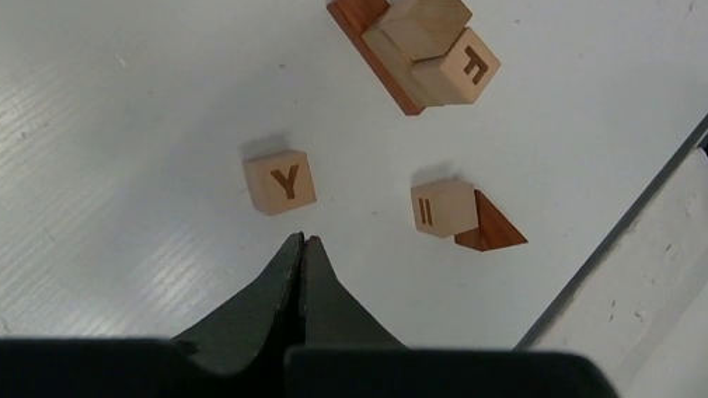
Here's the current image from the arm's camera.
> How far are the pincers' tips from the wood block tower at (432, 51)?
176 millimeters from the fingertips.
